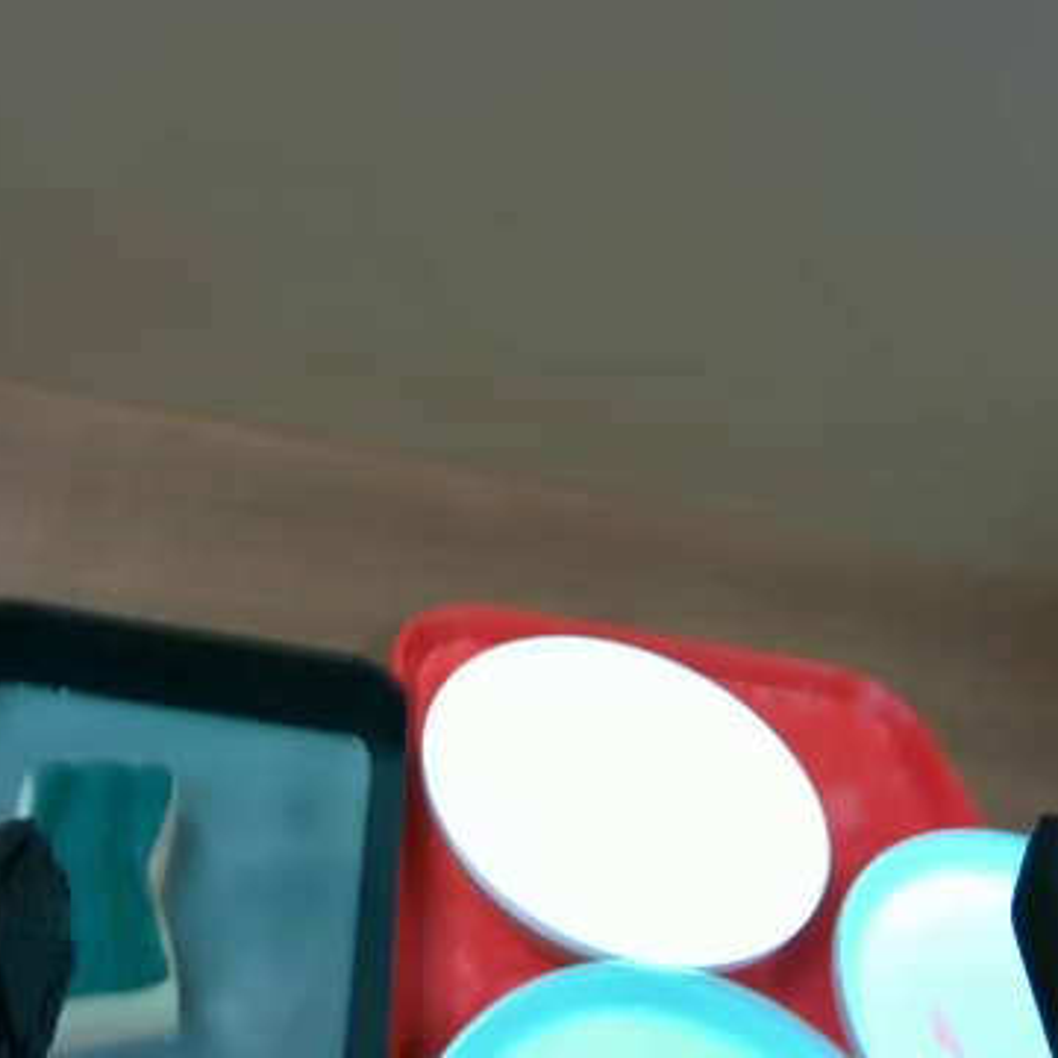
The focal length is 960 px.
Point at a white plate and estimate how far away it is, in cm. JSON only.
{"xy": [621, 794], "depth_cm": 43.4}
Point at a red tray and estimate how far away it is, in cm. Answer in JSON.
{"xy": [889, 789], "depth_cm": 49.7}
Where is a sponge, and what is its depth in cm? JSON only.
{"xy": [101, 803], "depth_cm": 32.4}
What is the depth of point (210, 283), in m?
0.58
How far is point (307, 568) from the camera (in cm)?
51.9
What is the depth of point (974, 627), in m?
0.67
